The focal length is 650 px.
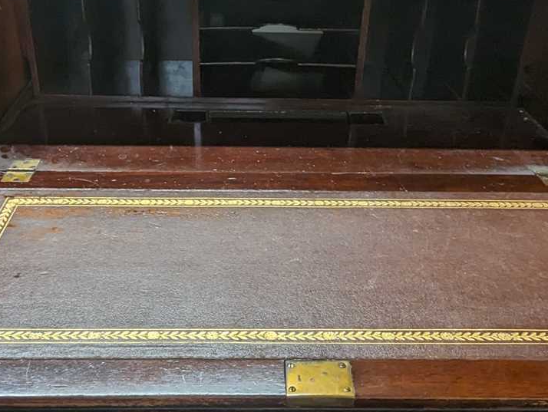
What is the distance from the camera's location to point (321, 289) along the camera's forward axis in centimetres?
102

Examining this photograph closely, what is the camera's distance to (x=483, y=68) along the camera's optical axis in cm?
165

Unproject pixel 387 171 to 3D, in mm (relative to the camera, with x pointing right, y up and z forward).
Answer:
(234, 72, 1353)

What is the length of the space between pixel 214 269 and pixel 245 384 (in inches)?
9.6

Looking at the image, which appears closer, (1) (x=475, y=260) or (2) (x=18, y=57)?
(1) (x=475, y=260)

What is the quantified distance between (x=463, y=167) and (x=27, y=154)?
0.92 meters

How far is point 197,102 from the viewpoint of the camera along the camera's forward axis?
5.20ft

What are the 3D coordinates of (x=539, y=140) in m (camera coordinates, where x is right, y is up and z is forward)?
(0.60, 0.15, 1.50)

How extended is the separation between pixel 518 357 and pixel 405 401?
185 mm

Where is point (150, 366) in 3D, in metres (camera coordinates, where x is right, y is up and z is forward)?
(-0.17, -0.21, 0.86)

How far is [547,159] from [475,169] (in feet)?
0.56

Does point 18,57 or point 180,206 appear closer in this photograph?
point 180,206

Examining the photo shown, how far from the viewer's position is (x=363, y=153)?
56.2 inches

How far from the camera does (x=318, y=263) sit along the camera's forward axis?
3.51 feet

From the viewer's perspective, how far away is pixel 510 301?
3.33 feet

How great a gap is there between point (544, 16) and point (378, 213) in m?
0.67

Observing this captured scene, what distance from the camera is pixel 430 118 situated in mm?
1588

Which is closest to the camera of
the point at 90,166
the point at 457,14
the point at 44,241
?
the point at 44,241

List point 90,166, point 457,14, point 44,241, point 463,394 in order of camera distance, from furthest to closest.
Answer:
point 457,14 > point 90,166 > point 44,241 > point 463,394

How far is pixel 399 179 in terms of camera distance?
4.35 ft

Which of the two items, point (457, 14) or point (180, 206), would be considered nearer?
point (180, 206)

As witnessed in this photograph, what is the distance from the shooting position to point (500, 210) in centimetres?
124

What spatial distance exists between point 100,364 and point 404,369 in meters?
0.41
